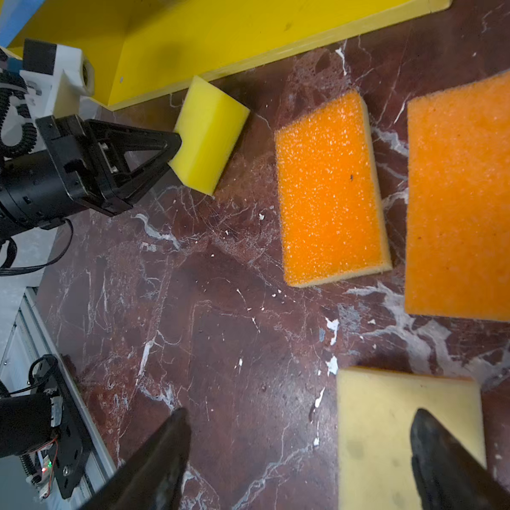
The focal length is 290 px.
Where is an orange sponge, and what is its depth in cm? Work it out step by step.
Pixel: (492, 259)
Opposite edges: (479, 82), (495, 319)
Span in pixels = √((495 − 479)² + (319 − 82)²) = 238 px
Real span ≈ 11.2 cm
Depth = focal length × real span ÷ span in pixels = 290 × 11.2 ÷ 238 = 13.6 cm
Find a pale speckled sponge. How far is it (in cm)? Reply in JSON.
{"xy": [382, 397], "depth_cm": 14.7}
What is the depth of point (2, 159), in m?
0.24
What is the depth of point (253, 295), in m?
0.24
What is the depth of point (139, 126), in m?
0.41
